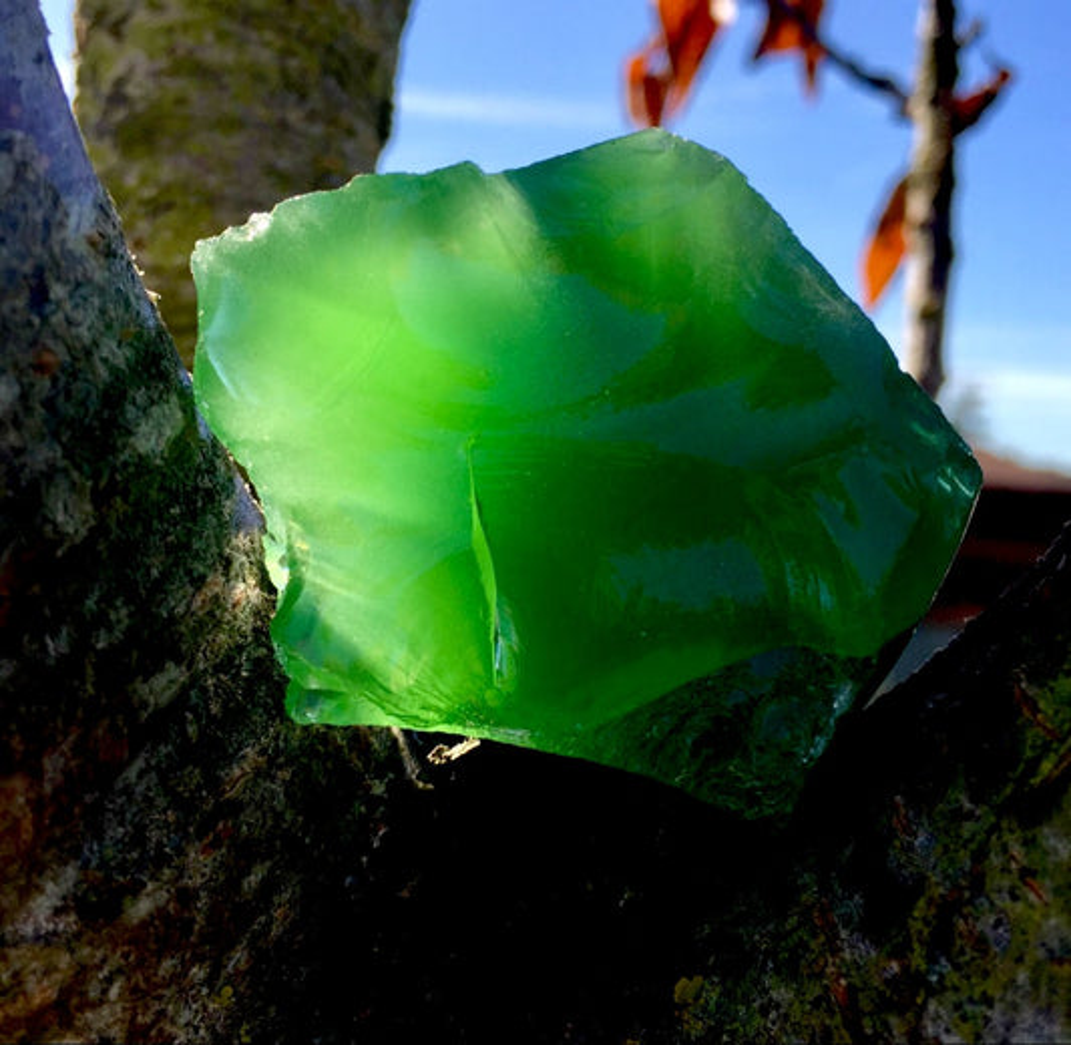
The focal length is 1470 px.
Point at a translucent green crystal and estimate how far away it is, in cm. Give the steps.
Location: (579, 463)
Opposite edges: (199, 300), (917, 613)
Apparent size = √((917 - 199)² + (613 - 300)²) = 783 px
Physical size ≈ 9.5 cm
Distance = focal length · physical size / apparent size = 1470 · 9.5 / 783 = 17.8 cm
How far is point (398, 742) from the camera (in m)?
0.192
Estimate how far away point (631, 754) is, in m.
0.179
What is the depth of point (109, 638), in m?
0.166
